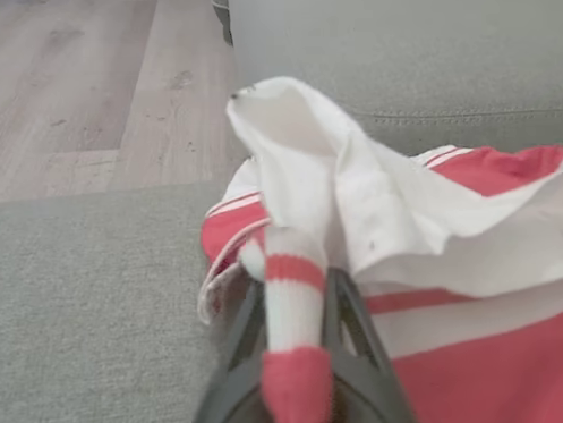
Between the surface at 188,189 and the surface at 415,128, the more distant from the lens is the surface at 415,128.
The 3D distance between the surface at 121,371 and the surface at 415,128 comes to 35.6 cm.
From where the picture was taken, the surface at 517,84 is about 49.4 cm away.
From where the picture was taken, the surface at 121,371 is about 18.4 cm away.
